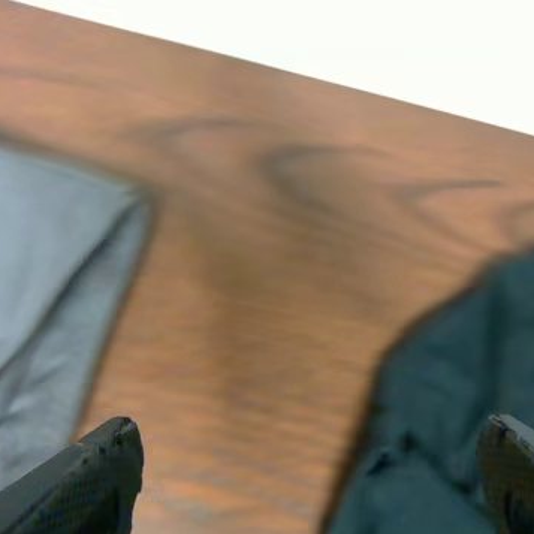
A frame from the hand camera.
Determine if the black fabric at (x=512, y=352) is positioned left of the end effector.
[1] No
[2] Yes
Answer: [1] No
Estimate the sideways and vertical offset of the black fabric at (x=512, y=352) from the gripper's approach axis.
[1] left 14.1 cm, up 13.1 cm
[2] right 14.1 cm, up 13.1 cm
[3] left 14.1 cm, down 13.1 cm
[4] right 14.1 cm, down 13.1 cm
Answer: [4] right 14.1 cm, down 13.1 cm
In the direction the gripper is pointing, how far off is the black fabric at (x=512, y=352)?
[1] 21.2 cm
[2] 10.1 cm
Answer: [1] 21.2 cm
